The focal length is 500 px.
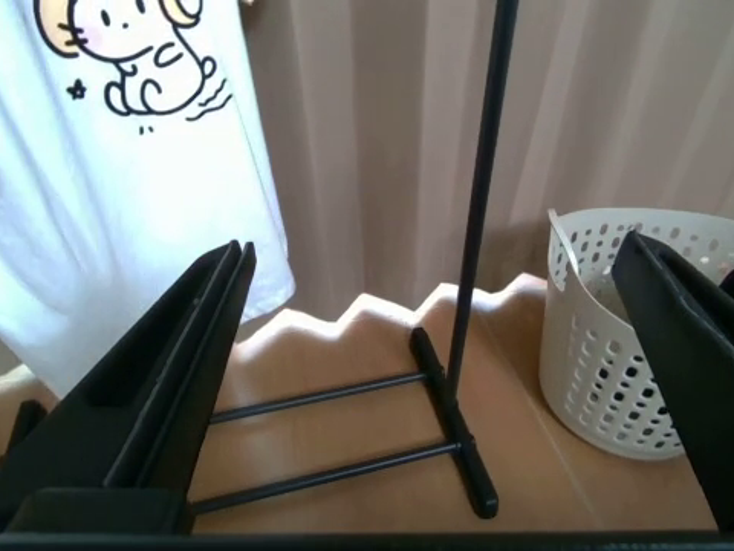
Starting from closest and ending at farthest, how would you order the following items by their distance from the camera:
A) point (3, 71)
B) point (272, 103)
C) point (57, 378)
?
point (3, 71) < point (57, 378) < point (272, 103)

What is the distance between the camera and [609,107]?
911mm

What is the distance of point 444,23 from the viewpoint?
740 millimetres

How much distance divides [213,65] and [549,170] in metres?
0.700

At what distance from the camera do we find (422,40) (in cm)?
73.5

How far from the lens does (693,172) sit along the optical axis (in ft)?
3.510

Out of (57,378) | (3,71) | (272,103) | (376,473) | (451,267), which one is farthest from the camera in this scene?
(451,267)

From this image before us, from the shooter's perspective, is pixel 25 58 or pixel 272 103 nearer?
pixel 25 58

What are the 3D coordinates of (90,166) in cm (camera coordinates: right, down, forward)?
(-26.7, -10.6, 49.7)

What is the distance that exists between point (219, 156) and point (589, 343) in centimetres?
58.6

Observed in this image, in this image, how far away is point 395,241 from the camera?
3.310ft

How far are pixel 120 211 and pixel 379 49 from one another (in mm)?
449

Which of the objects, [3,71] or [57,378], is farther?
[57,378]

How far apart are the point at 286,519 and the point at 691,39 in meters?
1.087

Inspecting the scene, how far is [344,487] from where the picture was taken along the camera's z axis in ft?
2.814

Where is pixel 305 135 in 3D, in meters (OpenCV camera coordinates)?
(-0.096, -0.219, 0.787)

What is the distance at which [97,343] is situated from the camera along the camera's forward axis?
53.6cm

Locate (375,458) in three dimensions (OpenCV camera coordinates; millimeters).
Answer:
(16, 328, 897)

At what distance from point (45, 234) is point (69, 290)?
61 mm

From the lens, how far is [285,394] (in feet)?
3.312

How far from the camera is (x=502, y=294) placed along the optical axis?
3.970 feet

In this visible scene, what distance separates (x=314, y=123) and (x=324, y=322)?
0.467 meters

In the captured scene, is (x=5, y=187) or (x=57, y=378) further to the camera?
(x=57, y=378)
